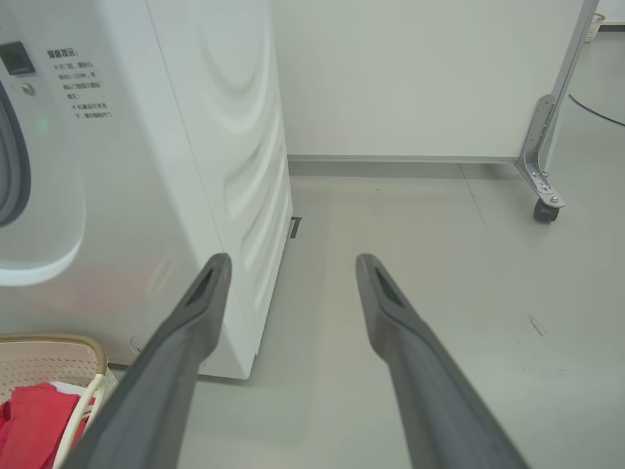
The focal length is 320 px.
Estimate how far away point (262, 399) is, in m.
0.50
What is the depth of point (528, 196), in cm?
77.6
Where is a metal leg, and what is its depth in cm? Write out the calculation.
Location: (528, 165)
Edge pixels: (534, 112), (543, 221)
Apparent size = √((543 − 534)² + (221 − 112)²) = 109 px
True size ≈ 25.2 cm
Depth = focal length × true size ÷ apparent size = 320 × 25.2 ÷ 109 = 74.0 cm
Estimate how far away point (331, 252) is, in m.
0.73
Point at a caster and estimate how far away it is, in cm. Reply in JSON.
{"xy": [545, 212], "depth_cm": 68.1}
